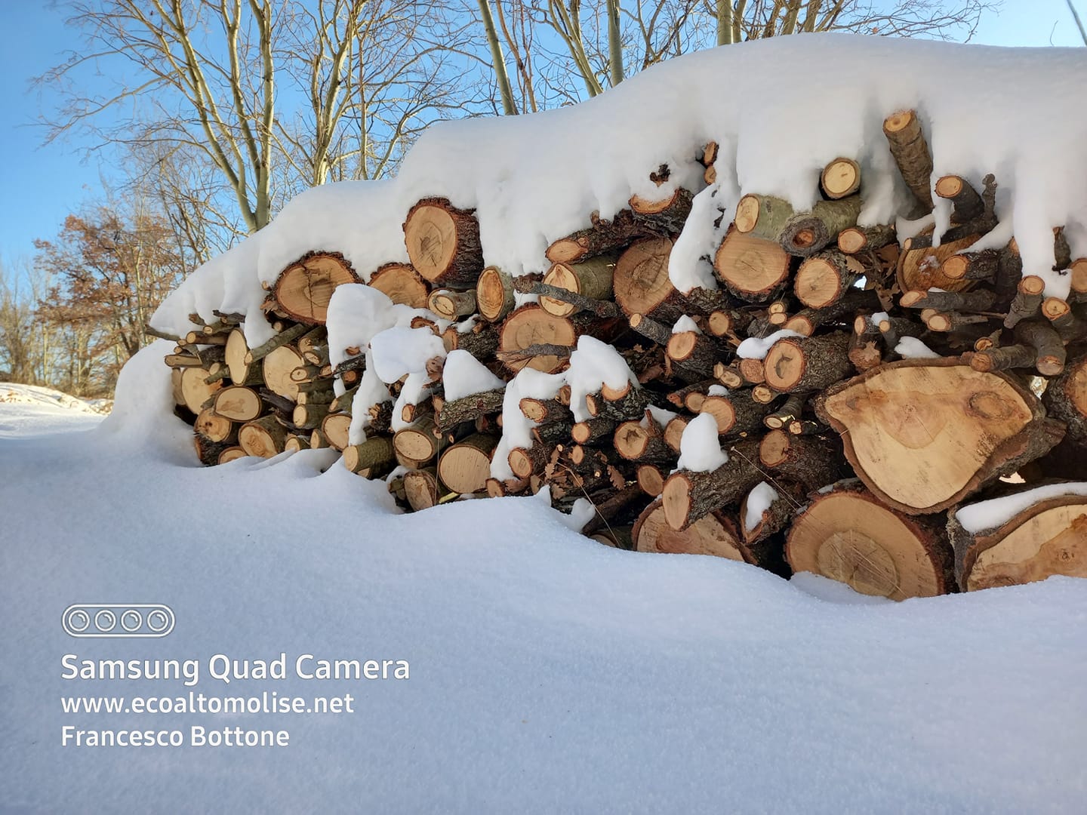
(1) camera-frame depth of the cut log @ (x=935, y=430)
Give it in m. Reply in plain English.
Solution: The range from the camera to the cut log @ (x=935, y=430) is 1.281m.
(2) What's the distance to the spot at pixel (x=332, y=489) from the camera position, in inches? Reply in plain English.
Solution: The spot at pixel (x=332, y=489) has a depth from the camera of 73.7in.
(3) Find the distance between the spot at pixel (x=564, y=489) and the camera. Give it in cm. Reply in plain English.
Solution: Measured from the camera, the spot at pixel (x=564, y=489) is 173.4cm away.
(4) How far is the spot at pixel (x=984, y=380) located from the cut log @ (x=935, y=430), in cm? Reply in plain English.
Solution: The direct distance between the spot at pixel (x=984, y=380) and the cut log @ (x=935, y=430) works out to 12.0cm.
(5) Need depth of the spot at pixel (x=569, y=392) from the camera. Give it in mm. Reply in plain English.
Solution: Seen from the camera, the spot at pixel (x=569, y=392) lies at a depth of 1717mm.
